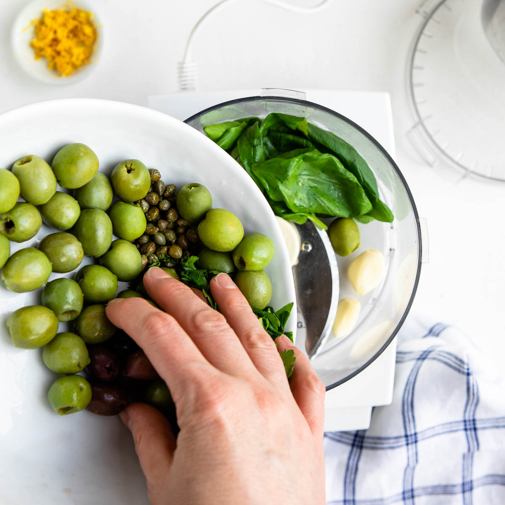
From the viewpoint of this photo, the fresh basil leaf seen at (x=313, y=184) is 44 cm away.
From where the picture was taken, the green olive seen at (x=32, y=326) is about 34 cm away.
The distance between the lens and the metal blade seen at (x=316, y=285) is 48 cm.
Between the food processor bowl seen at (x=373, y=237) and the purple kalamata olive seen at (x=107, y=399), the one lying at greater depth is the food processor bowl.
